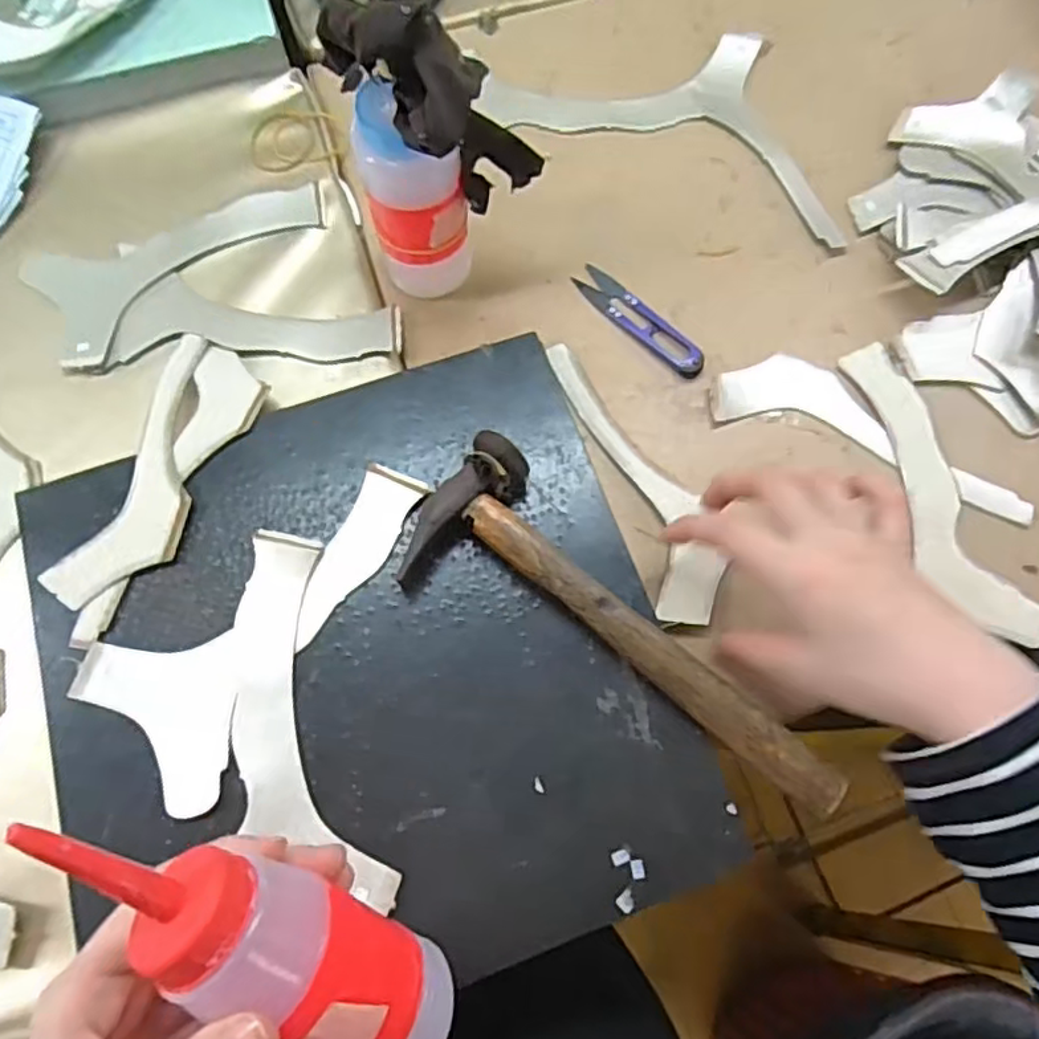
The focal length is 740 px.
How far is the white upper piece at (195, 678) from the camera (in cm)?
36.9
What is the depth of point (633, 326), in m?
0.46
